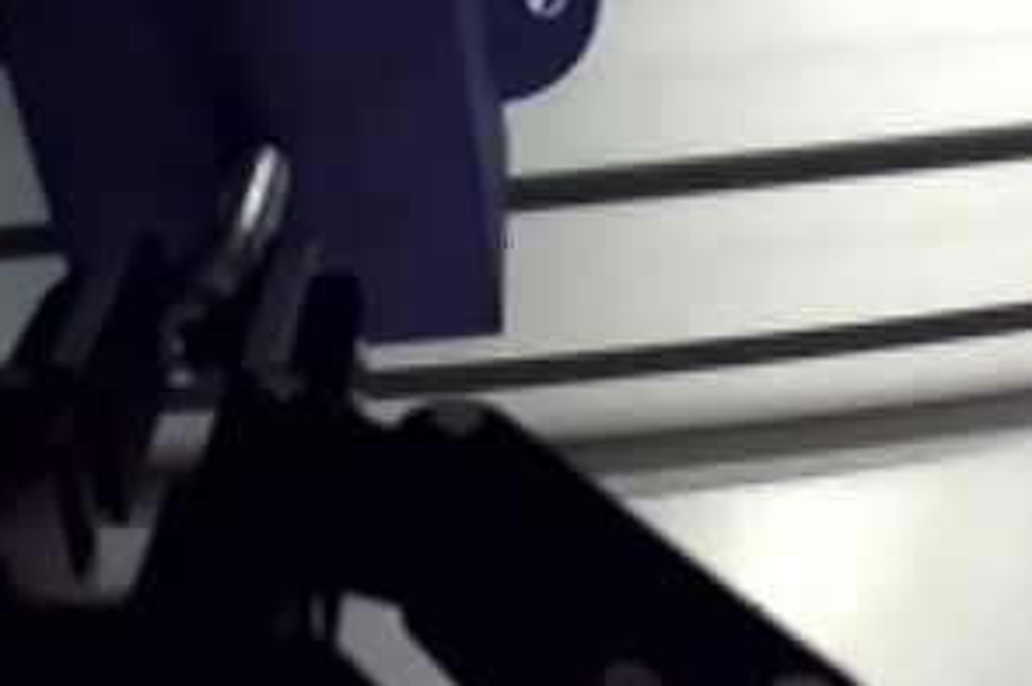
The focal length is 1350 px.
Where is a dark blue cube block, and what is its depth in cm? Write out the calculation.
Pixel: (239, 1)
Edge pixels: (25, 131), (487, 70)
Apparent size = sqrt((487 - 25)**2 + (131 - 70)**2) = 466 px
Actual size ~ 7.7 cm
Distance = focal length * actual size / apparent size = 1350 * 7.7 / 466 = 22.3 cm
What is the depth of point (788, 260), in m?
0.306
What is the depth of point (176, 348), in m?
0.174
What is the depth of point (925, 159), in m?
0.296
